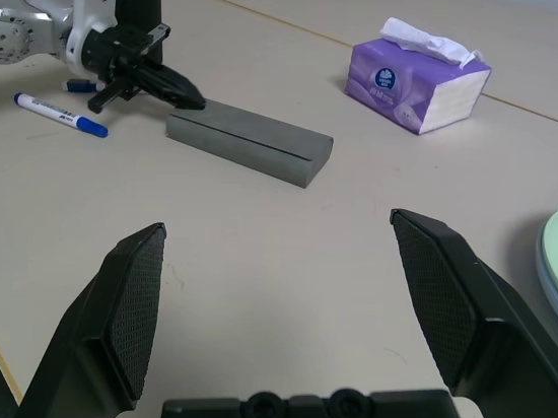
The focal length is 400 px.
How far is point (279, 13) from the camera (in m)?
0.752
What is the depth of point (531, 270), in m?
0.294
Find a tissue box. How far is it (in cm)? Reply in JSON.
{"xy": [421, 81], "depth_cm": 40.5}
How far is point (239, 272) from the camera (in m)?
0.278
